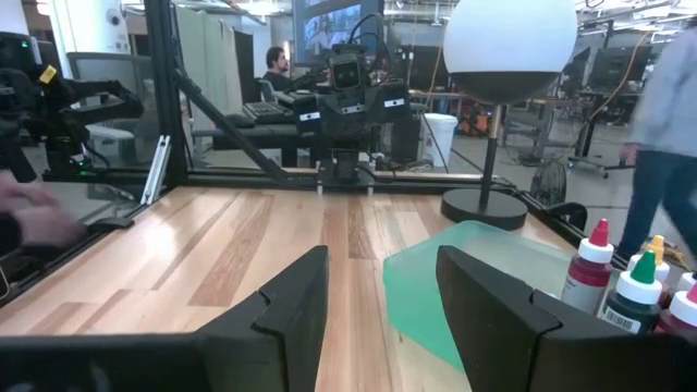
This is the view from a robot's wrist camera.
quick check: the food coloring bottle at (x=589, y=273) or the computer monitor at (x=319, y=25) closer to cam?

The food coloring bottle.

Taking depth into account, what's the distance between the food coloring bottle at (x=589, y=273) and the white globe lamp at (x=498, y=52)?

Roughly 0.350 metres.

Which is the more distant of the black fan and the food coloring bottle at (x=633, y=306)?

The black fan.

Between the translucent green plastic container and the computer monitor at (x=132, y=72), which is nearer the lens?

The translucent green plastic container.

